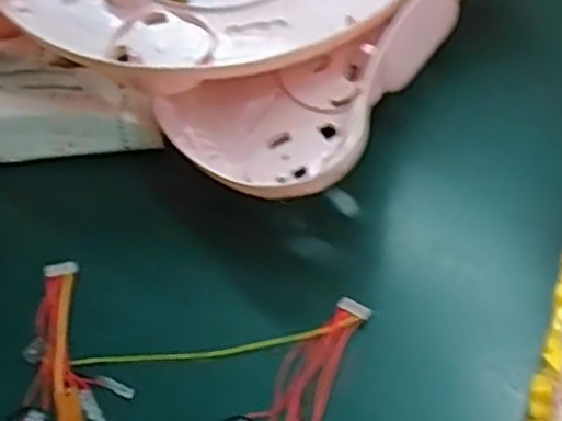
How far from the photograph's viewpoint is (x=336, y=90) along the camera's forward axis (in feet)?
1.79

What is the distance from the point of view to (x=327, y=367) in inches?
18.03

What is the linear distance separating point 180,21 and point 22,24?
10.3cm

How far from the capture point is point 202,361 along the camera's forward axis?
48.8cm

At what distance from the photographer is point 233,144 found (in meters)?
0.55

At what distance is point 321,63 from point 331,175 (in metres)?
0.14

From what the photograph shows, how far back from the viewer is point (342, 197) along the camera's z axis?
0.57 m

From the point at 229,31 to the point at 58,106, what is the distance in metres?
0.14

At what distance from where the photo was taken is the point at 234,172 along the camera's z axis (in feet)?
1.72

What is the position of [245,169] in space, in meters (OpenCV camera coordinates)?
(-0.022, -0.027, 0.529)

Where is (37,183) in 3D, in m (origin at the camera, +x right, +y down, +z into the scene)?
(-0.166, -0.018, 0.581)

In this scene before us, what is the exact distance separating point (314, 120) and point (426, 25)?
0.332 ft

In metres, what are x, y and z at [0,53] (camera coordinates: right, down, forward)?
(-0.196, -0.111, 0.602)

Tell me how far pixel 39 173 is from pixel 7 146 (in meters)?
0.05

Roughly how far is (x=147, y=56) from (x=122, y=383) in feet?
0.73

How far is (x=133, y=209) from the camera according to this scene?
0.58 meters

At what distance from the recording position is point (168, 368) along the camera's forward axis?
0.49m

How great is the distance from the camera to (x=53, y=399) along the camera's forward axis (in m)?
0.48
